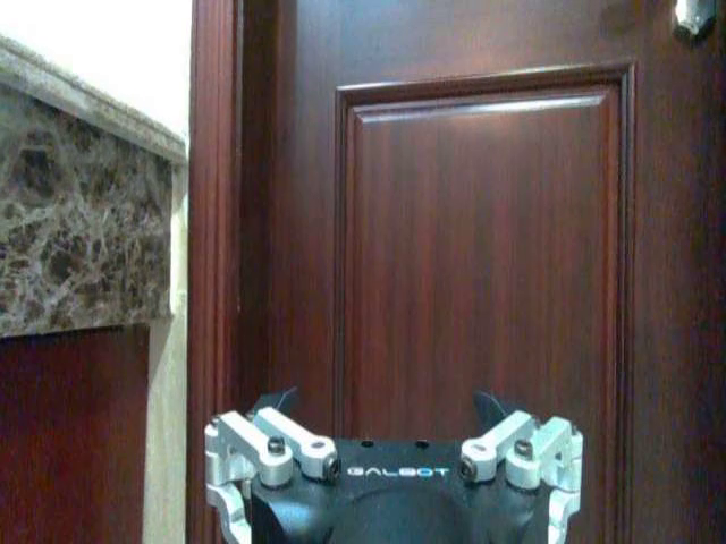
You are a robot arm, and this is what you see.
Can you estimate how far the marble-fronted counter at (x=81, y=227) is from the spot at pixel (x=23, y=356) in cm?
Answer:
11.9
Seen from the camera, which is farther off, the marble-fronted counter at (x=81, y=227) or the spot at pixel (x=669, y=251)?
Answer:
spot at pixel (x=669, y=251)
Which lies at a shorter distance from the camera: the spot at pixel (x=606, y=304) or the spot at pixel (x=355, y=88)?
Answer:
spot at pixel (x=606, y=304)
Looking at this photo, what's the depth of the spot at pixel (x=23, y=356) in cm?
Answer:
40.0
From where this photo was taken, how far away is the spot at pixel (x=600, y=298) in cm?
Answer:
54.6
